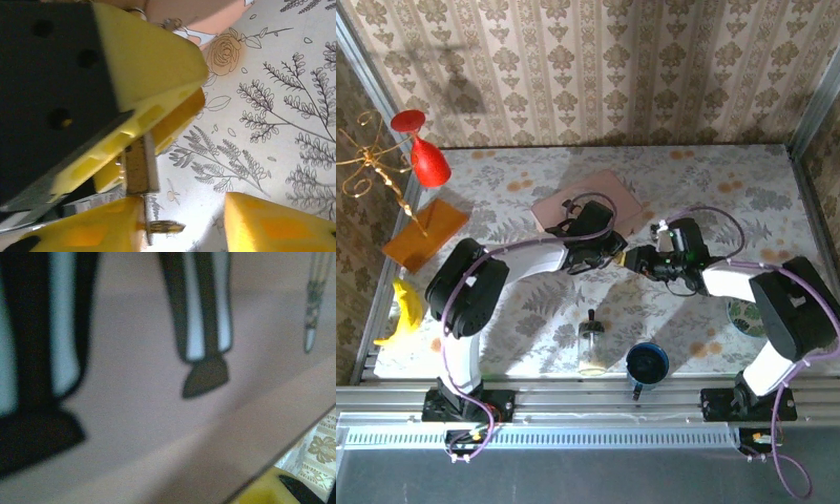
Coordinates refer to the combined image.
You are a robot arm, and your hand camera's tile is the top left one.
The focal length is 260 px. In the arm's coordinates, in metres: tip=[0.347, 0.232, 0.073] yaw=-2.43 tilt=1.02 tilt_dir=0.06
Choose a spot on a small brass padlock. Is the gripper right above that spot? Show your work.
Small brass padlock: pixel (140, 164)
Spot straight below the gripper: (278, 184)
Offset right in the image ~ 0.000 m
Offset up in the image ~ 0.016 m
Image right, in the arm's axes = (cos(yaw), sin(yaw)) = (cos(-2.43), sin(-2.43)) = (-0.757, -0.653)
Image up, in the arm's axes = (-sin(yaw), cos(yaw)) = (0.653, -0.757)
Move = offset right * image right + offset up * image up = 0.000 * (-0.757, -0.653) + 0.016 * (0.653, -0.757) = (0.010, -0.012) m
New position = tip + move = (0.347, 0.232) + (0.010, -0.012) = (0.357, 0.220) m
Length of the move = sqrt(0.010**2 + (-0.012)**2) = 0.016 m
Lined up (within 0.02 m)? 0.016 < 0.02, so yes
